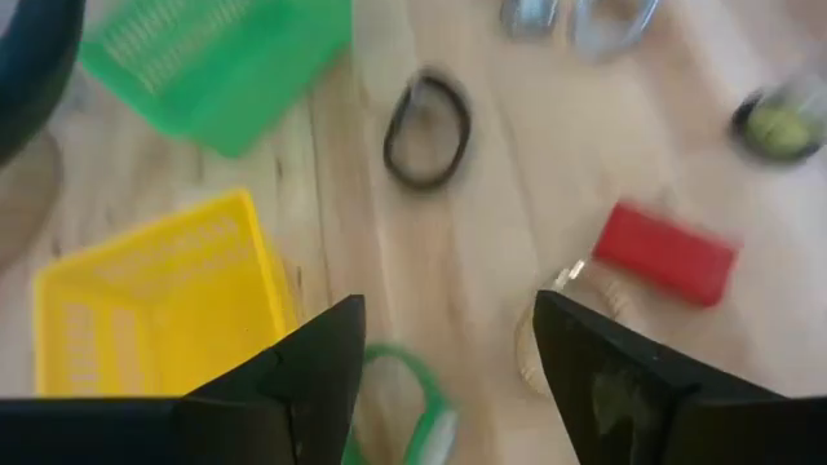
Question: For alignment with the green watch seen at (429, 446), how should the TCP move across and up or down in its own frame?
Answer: Left: 0.5 cm, down: 8.9 cm

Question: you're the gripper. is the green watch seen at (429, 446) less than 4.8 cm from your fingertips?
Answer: No

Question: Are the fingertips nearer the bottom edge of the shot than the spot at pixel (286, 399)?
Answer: No

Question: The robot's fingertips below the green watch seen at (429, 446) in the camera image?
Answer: No

